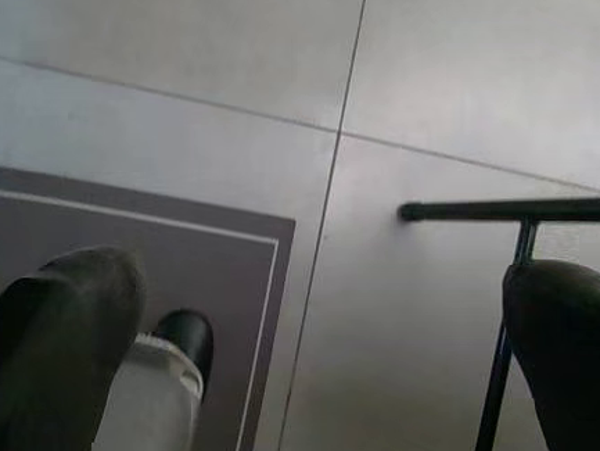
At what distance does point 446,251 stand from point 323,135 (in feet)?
0.656

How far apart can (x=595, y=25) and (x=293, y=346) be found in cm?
51.8

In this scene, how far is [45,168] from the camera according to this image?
0.613m

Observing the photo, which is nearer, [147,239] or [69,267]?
[69,267]

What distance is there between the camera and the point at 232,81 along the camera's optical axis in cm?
62.5

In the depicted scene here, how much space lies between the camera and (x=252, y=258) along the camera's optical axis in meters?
0.646

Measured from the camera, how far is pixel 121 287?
90 millimetres

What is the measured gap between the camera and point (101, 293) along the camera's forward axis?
82 millimetres

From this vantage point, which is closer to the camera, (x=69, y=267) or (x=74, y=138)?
(x=69, y=267)

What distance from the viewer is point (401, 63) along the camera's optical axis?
2.137 ft

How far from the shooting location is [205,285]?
0.638m

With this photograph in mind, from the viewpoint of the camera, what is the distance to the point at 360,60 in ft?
2.114

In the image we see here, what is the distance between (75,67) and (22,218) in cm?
17.7

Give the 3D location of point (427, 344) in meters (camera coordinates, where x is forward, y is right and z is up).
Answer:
(0.667, 0.149, -0.141)

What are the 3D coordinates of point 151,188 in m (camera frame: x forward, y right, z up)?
(0.631, -0.169, 0.042)

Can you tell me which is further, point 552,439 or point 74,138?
point 74,138

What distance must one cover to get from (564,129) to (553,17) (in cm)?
13.1
